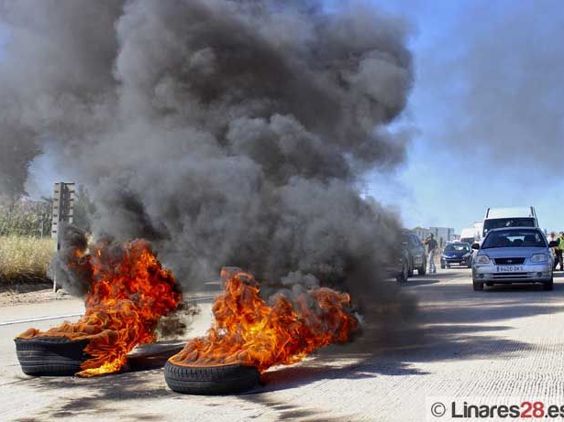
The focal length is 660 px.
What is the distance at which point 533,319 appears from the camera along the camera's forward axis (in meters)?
11.3

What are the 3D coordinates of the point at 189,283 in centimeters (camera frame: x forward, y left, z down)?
(858, 121, 95)

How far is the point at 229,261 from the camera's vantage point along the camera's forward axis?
745cm

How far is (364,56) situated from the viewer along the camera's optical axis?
10050 mm

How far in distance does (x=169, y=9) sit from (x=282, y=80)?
1.90 m

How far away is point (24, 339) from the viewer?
6.75 metres

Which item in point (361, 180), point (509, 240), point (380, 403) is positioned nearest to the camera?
point (380, 403)

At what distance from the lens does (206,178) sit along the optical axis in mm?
7745

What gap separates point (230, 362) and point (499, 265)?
43.1 ft

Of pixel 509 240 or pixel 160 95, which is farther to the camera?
pixel 509 240

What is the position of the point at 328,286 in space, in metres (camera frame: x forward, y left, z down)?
(7.39, -0.53, 0.86)

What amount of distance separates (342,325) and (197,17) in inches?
204

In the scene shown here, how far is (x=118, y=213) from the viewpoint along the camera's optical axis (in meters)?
8.23

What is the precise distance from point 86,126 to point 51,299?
853 centimetres

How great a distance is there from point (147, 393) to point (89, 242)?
8.71 feet

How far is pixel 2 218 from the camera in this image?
25.3m

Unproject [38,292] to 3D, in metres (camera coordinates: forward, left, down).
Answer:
(18.26, 6.74, 2.26)

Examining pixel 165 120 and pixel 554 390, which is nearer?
pixel 554 390

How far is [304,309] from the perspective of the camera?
6534mm

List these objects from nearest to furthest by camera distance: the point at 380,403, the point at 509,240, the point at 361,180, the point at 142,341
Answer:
the point at 380,403
the point at 142,341
the point at 361,180
the point at 509,240

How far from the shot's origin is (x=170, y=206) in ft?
25.8

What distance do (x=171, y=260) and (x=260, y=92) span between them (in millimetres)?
2701

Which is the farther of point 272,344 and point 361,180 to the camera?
point 361,180
